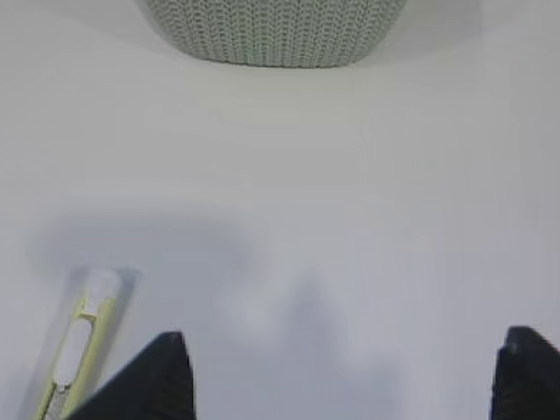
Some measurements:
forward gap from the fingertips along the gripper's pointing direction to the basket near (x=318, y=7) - 23.7cm
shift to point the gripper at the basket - 0.6cm to the left / 2.0cm up
